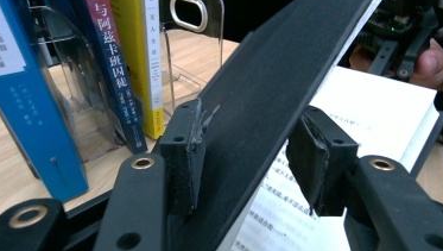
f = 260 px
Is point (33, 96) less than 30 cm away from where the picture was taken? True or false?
true
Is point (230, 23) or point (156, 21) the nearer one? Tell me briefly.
Closer: point (156, 21)
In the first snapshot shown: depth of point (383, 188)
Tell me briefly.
Roughly 6.0 cm.
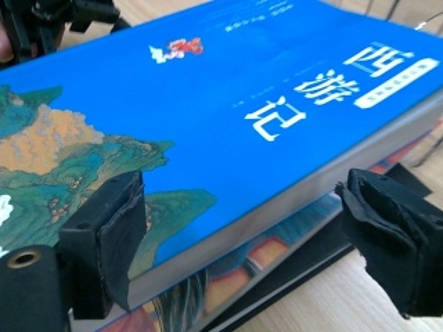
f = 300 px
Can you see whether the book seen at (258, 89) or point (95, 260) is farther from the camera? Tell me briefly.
The book seen at (258, 89), it's more distant.
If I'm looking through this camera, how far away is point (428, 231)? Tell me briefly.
About 6.5 cm from the camera.
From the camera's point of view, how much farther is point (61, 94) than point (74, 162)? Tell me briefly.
That's about 3.3 cm.
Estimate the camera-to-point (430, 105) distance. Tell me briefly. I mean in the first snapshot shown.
Somewhere near 15.5 cm.
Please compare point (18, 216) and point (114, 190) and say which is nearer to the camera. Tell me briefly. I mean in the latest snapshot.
Point (114, 190) is closer.
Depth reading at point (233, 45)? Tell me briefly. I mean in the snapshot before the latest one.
59.9 cm, roughly.
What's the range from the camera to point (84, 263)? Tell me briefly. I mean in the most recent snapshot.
Looks like 6.4 cm.
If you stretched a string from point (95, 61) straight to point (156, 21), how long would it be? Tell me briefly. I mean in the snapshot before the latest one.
Approximately 6.5 cm.
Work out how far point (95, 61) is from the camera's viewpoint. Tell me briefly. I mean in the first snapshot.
23.5 cm from the camera.
